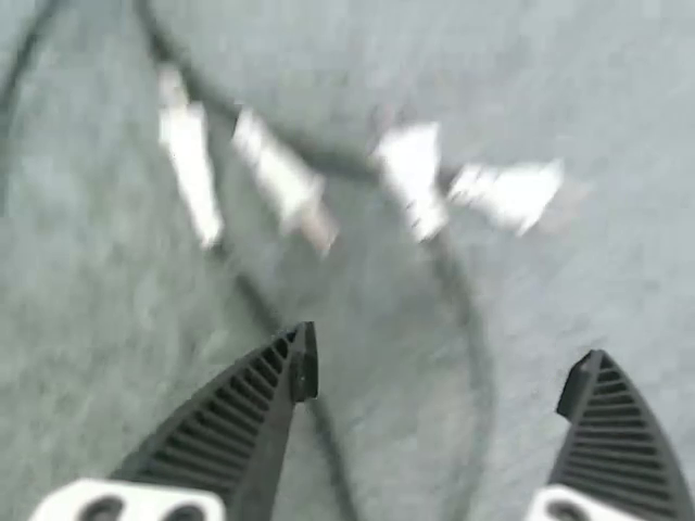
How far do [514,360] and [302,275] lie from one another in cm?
8.6

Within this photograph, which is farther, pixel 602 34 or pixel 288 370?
pixel 602 34

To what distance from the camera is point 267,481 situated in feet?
0.30

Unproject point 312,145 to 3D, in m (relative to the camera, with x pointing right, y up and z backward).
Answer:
(-0.017, 0.043, -0.181)

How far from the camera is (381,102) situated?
193 millimetres

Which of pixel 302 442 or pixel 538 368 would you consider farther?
pixel 538 368

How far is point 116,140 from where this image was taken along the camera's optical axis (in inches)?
6.37

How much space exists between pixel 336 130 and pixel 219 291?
0.07 metres

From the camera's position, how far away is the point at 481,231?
19.4cm

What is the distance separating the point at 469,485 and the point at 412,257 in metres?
0.08

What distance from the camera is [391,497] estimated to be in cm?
16.1

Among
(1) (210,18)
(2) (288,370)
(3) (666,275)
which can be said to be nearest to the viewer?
(2) (288,370)

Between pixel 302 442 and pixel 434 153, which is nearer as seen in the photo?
pixel 302 442

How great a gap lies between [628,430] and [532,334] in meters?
0.10

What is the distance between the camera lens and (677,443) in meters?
0.20

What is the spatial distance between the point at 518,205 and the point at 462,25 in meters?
0.08

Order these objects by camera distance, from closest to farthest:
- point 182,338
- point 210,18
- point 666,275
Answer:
point 182,338
point 210,18
point 666,275

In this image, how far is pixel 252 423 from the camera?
3.67 inches

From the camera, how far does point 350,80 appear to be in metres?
0.19

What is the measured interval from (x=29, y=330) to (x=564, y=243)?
7.59 inches

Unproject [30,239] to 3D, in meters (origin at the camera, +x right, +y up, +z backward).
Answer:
(-0.099, 0.006, -0.148)

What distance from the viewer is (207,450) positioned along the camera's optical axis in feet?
0.28

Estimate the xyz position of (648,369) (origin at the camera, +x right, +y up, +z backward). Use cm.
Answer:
(11.9, -4.4, -20.0)
